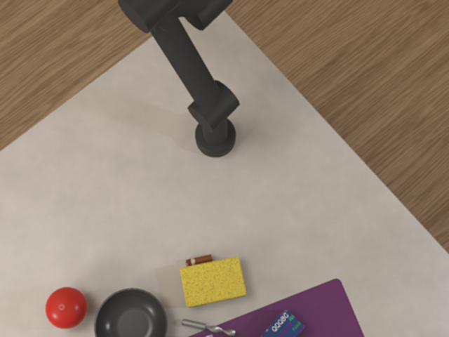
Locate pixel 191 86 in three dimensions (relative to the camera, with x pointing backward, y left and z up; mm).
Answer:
(-1013, 52, 130)

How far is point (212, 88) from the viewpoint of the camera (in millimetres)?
1033

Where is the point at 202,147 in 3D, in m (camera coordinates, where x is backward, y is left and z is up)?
(-1.231, 0.043, 0.041)

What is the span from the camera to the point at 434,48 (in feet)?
6.696

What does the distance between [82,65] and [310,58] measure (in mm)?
728

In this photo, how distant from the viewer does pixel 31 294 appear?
119.8 cm

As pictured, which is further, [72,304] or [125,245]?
[125,245]

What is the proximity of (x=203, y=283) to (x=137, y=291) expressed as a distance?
12.2 cm

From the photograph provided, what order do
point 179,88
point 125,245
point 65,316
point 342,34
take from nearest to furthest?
point 65,316 < point 125,245 < point 179,88 < point 342,34

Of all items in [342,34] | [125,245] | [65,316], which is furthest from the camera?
[342,34]

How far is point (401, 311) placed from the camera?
3.896 feet

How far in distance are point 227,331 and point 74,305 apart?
11.09 inches

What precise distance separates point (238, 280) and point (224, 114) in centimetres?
31.4

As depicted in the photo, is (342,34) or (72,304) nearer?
(72,304)

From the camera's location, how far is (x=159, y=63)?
51.62 inches

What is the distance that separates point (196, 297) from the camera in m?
1.163

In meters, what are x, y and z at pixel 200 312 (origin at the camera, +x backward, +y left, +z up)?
(-1.189, 0.044, -0.269)

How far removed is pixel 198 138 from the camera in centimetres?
123.5

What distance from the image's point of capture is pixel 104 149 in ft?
4.155

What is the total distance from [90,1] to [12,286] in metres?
1.172

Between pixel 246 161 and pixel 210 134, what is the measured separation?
124 mm

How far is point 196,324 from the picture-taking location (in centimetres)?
117.1

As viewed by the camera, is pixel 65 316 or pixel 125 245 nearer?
pixel 65 316
